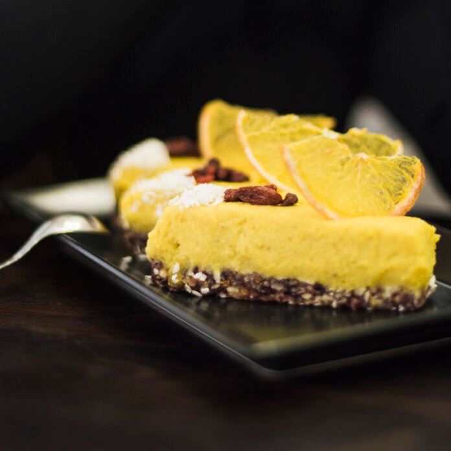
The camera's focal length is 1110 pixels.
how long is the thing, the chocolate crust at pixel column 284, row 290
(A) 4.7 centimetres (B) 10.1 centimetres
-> B
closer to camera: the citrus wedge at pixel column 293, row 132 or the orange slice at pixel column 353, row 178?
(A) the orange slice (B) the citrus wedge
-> A
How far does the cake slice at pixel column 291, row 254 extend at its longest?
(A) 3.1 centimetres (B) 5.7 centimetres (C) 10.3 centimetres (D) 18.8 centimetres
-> C
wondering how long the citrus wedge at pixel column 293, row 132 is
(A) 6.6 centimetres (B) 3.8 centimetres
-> A
